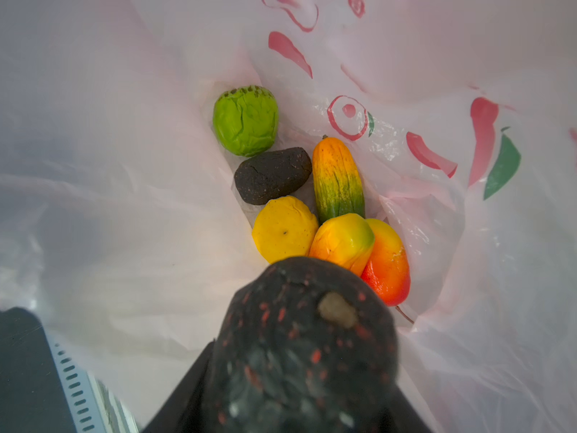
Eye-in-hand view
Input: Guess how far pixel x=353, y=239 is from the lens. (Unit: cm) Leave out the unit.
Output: 19.7
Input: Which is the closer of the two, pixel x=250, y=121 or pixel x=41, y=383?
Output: pixel x=250, y=121
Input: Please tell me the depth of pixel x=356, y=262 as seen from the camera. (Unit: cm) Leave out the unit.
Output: 20.2
